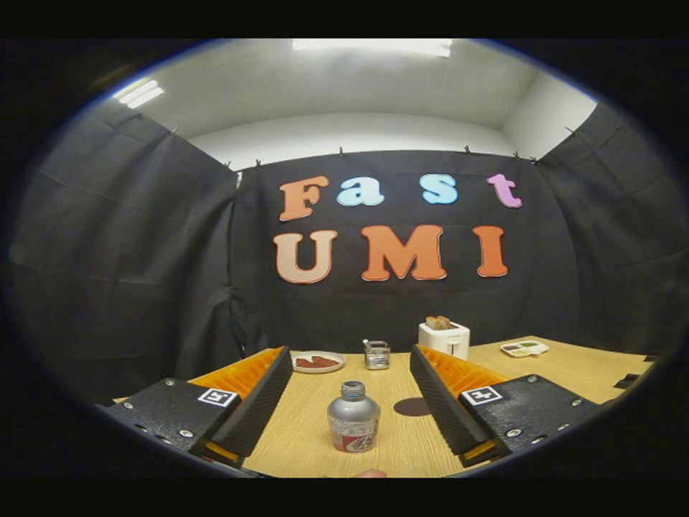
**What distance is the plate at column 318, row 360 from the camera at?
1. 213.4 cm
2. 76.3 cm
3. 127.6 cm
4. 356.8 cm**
2

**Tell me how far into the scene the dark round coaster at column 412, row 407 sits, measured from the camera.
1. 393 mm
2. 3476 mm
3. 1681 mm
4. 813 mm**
1

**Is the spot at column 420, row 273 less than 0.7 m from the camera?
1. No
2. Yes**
1

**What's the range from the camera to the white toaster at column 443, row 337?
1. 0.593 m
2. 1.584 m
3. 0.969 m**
1

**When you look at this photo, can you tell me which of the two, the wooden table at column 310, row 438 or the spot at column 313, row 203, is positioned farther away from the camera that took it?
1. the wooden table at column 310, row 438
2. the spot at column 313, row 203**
2

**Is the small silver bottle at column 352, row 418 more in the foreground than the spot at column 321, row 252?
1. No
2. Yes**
2

